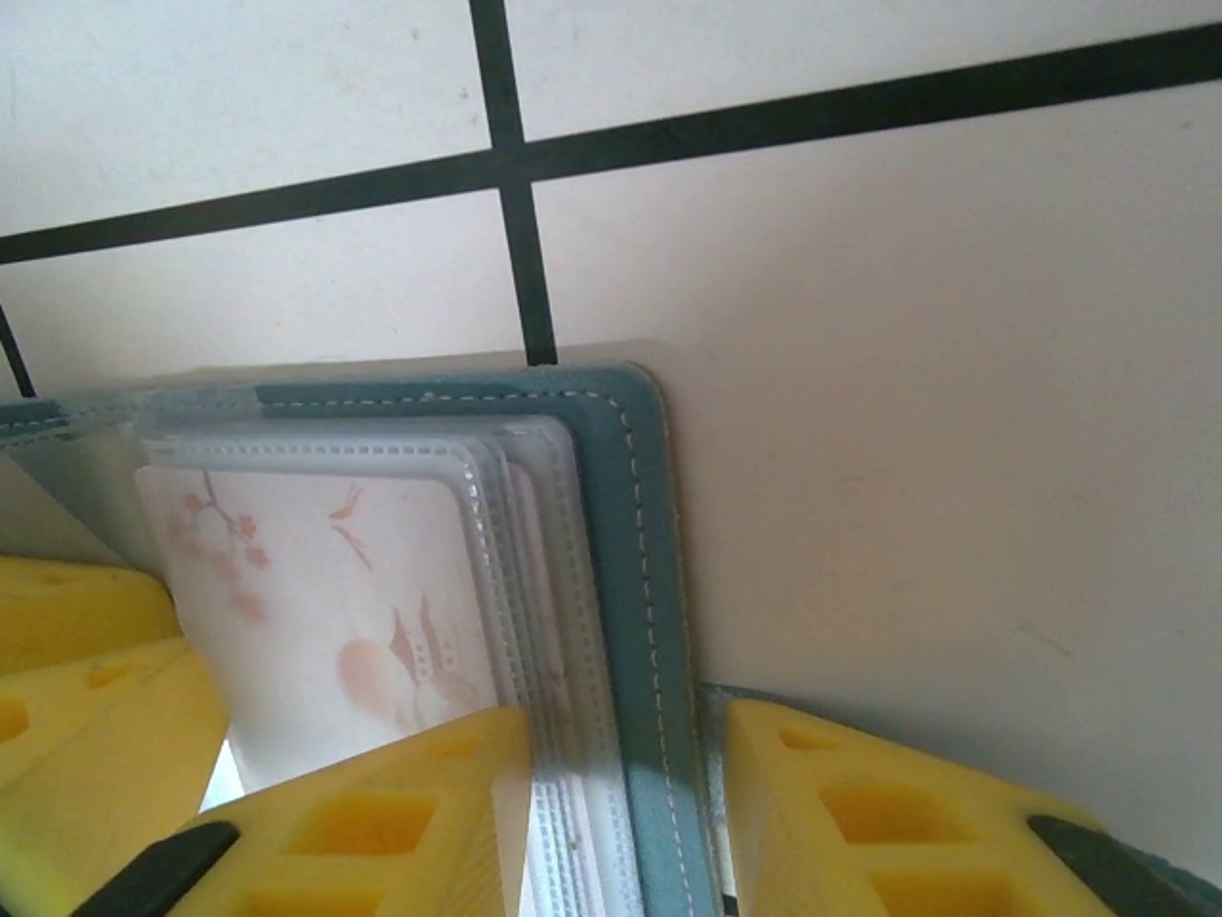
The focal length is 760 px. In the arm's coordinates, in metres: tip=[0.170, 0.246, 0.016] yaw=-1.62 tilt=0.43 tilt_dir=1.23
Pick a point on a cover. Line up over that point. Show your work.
Cover: pixel (631, 574)
Where the gripper would land: (627, 745)
Offset right in the image ≈ 0.000 m
Offset up in the image ≈ 0.023 m
Image right, in the arm's axes = (cos(yaw), sin(yaw)) = (cos(-1.62), sin(-1.62)) = (-0.049, -0.999)
Image up, in the arm's axes = (-sin(yaw), cos(yaw)) = (0.999, -0.049)
Move = offset right × image right + offset up × image up = 0.000 × (-0.049, -0.999) + 0.023 × (0.999, -0.049) = (0.023, -0.001) m
Goal = tip + move = (0.170, 0.246) + (0.023, -0.001) = (0.193, 0.245) m
Length of the move = √(0.023² + (-0.001)²) = 0.023 m
Lined up before moving (within 0.02 m)? 0.023 ≥ 0.02, so no
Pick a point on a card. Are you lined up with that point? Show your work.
Card: pixel (325, 612)
Where the gripper would land: (627, 745)
Offset right in the image ≈ -0.041 m
Offset up in the image ≈ 0.013 m
Image right, in the arm's axes = (cos(yaw), sin(yaw)) = (cos(-1.62), sin(-1.62)) = (-0.049, -0.999)
Image up, in the arm's axes = (-sin(yaw), cos(yaw)) = (0.999, -0.049)
Move = offset right × image right + offset up × image up = -0.041 × (-0.049, -0.999) + 0.013 × (0.999, -0.049) = (0.015, 0.040) m
Goal = tip + move = (0.170, 0.246) + (0.015, 0.040) = (0.185, 0.286) m
Length of the move = √(0.015² + 0.040²) = 0.043 m
Lined up (within 0.02 m)? 0.043 ≥ 0.02, so no
